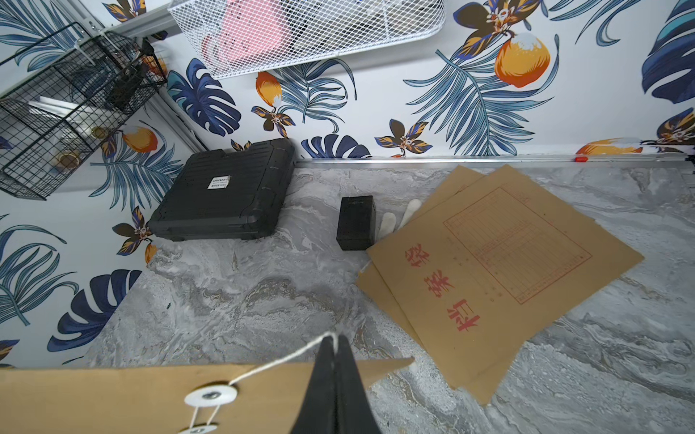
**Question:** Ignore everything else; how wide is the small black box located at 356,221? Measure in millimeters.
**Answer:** 78 millimeters.

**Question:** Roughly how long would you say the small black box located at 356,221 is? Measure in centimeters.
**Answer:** 11.0 centimeters.

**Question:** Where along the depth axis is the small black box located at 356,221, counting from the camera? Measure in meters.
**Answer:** 0.501 meters.

